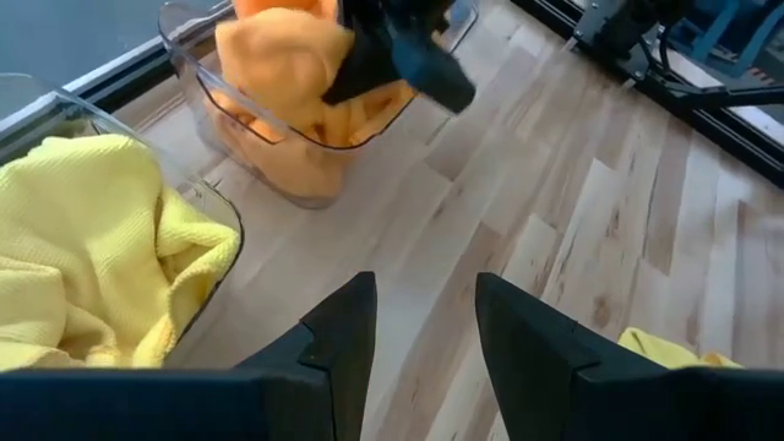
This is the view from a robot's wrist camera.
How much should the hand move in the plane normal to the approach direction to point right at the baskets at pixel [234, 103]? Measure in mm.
left by 126 mm; up by 40 mm
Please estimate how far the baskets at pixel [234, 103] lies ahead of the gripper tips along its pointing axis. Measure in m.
around 0.20 m
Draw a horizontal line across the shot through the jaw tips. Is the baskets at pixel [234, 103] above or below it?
above
